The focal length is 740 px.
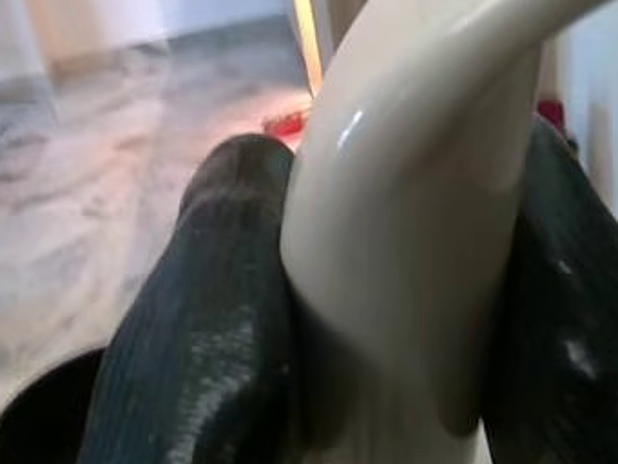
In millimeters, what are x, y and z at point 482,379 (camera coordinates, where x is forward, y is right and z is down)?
(73, 17, 14)

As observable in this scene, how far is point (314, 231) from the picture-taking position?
0.062 metres

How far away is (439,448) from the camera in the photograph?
0.078 meters

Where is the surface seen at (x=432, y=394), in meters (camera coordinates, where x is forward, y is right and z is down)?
(0.070, 0.011, 0.015)

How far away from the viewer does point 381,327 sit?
64 mm

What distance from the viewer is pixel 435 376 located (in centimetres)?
6.9

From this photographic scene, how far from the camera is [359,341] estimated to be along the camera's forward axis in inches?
2.60

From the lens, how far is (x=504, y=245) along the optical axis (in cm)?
6.3

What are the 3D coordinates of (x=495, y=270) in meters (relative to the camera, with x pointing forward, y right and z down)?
(0.063, 0.016, 0.003)

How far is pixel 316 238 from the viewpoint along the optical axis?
0.204 feet

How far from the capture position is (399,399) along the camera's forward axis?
70 millimetres

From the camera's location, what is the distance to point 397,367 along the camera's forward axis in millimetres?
67
